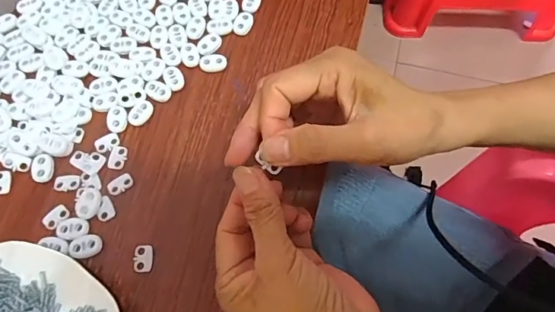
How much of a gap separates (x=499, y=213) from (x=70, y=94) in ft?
1.41

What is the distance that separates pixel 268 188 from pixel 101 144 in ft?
0.53

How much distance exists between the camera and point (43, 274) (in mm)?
284

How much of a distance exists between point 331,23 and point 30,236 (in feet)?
0.97

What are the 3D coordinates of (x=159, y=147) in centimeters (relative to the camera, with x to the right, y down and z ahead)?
(-9.3, -0.7, 33.6)

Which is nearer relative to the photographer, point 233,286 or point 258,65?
point 233,286

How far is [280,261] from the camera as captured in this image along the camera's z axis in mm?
220

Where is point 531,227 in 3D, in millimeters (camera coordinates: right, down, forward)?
(263, 73, 442)

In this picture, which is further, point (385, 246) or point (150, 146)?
point (385, 246)

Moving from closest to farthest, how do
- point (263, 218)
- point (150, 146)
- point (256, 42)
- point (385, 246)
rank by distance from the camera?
point (263, 218)
point (150, 146)
point (256, 42)
point (385, 246)

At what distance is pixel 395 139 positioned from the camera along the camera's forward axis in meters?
0.24

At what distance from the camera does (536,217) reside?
42.8cm

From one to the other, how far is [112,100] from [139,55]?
46 millimetres

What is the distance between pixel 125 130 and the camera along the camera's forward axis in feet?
1.11

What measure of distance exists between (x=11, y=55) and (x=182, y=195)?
0.20 m

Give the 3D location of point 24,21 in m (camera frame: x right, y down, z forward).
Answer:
(-0.222, -0.118, 0.375)

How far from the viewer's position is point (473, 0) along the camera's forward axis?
35.02 inches

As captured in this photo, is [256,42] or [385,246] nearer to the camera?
[256,42]

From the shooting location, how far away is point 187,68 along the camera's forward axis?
35.9 cm

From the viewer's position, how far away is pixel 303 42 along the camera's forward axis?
0.37 meters

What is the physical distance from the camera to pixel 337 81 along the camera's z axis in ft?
0.80

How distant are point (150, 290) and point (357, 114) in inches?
7.28

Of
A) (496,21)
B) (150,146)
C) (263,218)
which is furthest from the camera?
(496,21)
